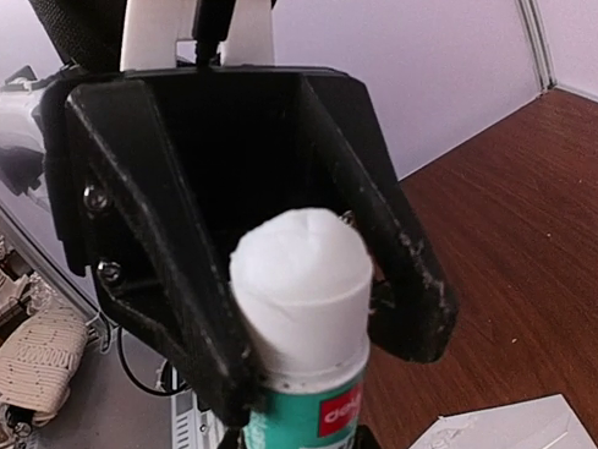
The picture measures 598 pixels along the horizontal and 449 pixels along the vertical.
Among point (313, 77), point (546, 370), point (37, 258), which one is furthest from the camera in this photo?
point (37, 258)

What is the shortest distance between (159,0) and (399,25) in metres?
0.600

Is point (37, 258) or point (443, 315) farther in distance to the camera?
point (37, 258)

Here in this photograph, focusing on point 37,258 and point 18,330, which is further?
point 18,330

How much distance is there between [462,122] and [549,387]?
1.742 ft

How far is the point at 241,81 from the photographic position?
0.108 metres

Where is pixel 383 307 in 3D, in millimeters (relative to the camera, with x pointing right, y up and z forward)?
(18, -18, 87)

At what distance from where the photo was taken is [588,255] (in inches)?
15.45

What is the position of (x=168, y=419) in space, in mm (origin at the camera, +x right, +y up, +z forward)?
(-178, -266, 505)

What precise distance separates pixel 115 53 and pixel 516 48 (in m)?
0.768

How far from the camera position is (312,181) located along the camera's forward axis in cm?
11.4

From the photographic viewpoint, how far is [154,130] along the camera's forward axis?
3.17 inches

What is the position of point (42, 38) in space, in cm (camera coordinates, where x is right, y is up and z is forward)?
(-38.0, 27.7, 49.2)

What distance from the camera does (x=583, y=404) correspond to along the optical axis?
0.284 metres

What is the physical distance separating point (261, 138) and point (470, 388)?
0.352 metres

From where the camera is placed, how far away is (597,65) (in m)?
0.554

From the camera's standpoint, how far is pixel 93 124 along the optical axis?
3.10 inches

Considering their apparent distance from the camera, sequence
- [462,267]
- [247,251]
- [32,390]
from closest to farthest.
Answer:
[247,251]
[462,267]
[32,390]

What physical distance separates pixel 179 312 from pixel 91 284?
2.447 ft

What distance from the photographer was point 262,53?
13.5 centimetres

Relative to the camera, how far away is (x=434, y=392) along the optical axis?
376 millimetres
